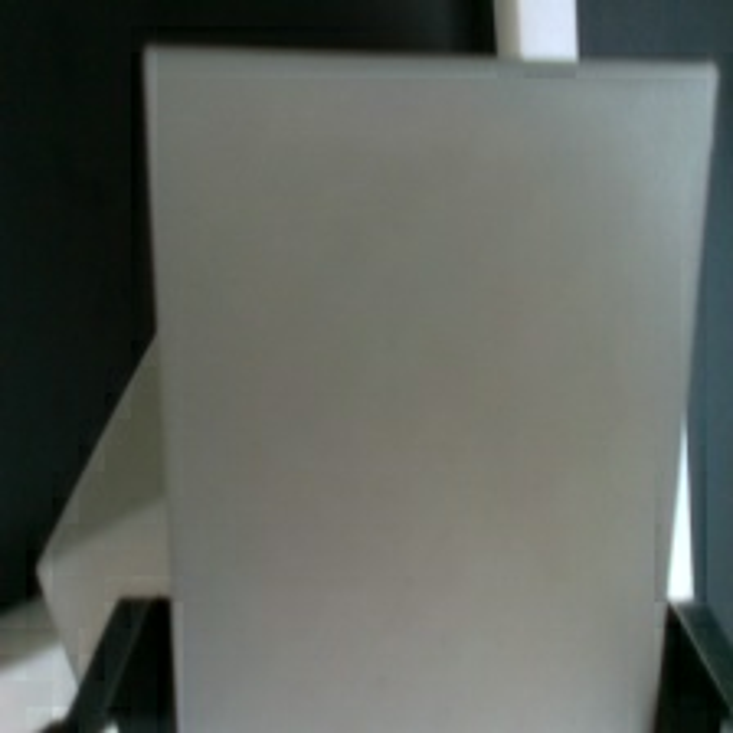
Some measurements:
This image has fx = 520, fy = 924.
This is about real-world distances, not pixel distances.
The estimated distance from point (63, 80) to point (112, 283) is 0.049 meters.
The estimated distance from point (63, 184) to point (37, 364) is 0.046 meters.
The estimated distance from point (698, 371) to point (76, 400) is 0.286 meters.
